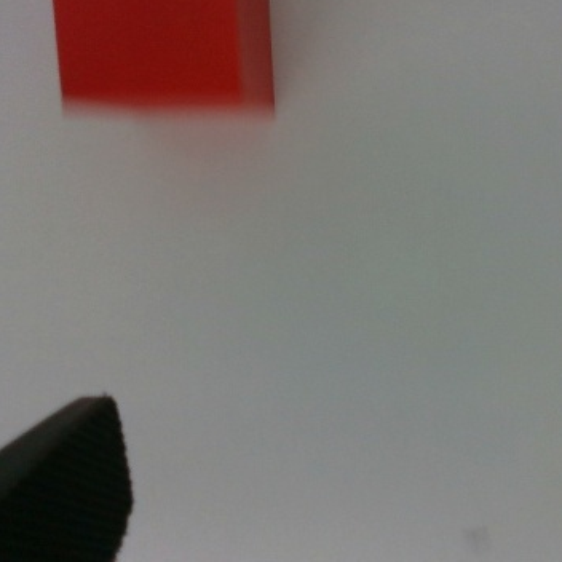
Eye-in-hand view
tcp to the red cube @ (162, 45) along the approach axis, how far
96 millimetres
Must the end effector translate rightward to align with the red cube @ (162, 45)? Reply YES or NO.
NO
